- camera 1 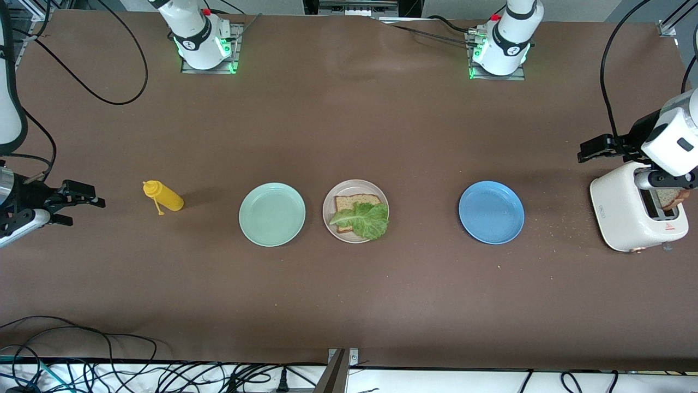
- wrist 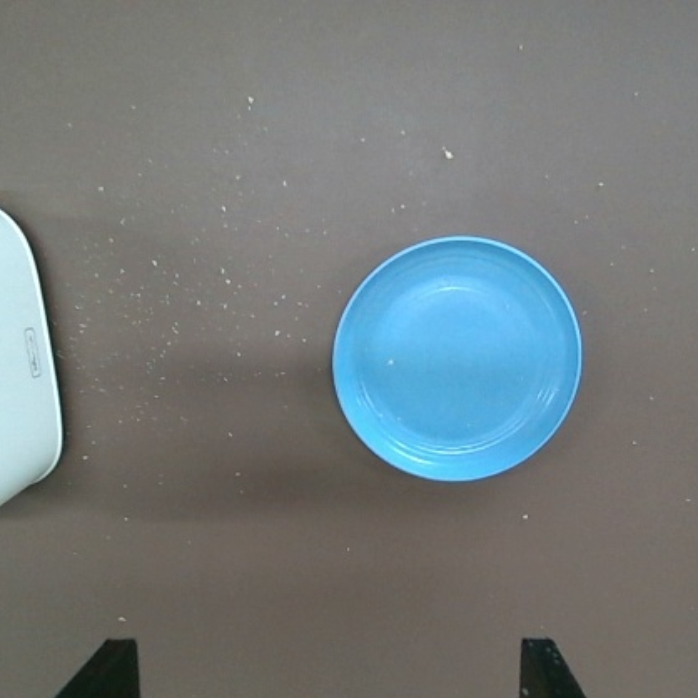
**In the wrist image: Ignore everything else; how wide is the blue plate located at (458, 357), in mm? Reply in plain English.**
Around 199 mm, I'd say.

